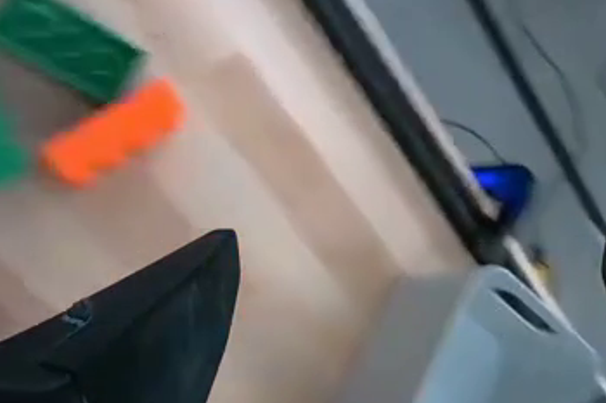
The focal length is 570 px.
> The grey bin is how far from the camera (cm)? Answer in JSON.
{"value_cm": 40.9}
> The orange block is how far from the camera (cm)? Answer in JSON.
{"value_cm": 26.8}
> The orange block: how long (cm)? Answer in JSON.
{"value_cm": 6.4}
> Tell me the width of the orange block in the real world. (Unit: cm) Answer in JSON.
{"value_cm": 2.4}
